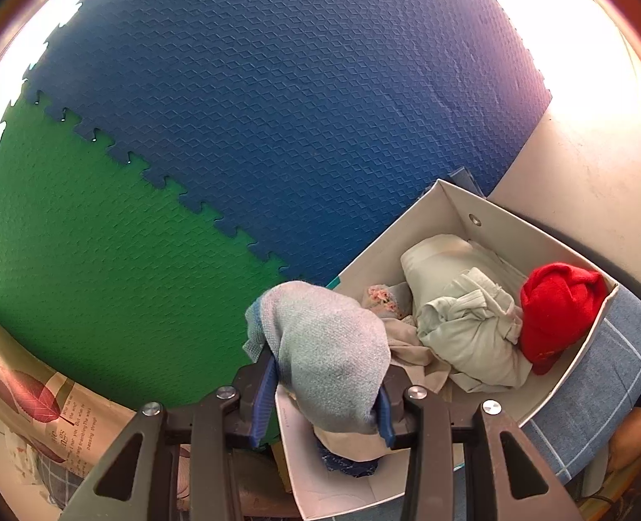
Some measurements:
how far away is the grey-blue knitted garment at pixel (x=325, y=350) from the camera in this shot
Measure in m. Around 0.083 m.
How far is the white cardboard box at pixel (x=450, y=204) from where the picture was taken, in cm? Around 28.6 cm.
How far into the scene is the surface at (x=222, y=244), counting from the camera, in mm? Around 414 mm.
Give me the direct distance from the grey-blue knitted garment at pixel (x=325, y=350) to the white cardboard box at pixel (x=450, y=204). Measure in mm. Around 277 mm.
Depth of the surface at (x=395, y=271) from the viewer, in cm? Around 30.8 cm.
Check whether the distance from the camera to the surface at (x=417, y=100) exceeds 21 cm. Yes.
